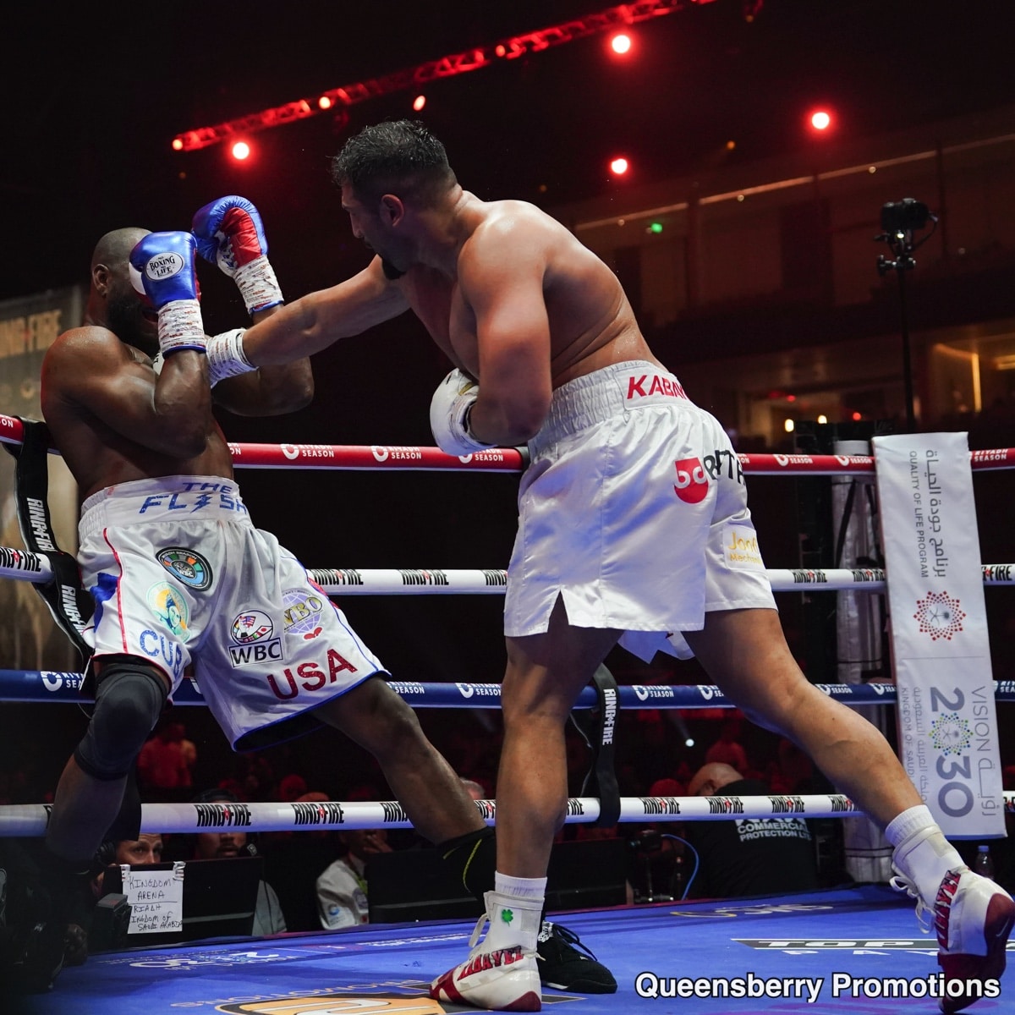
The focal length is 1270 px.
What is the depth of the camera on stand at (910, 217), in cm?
432.8
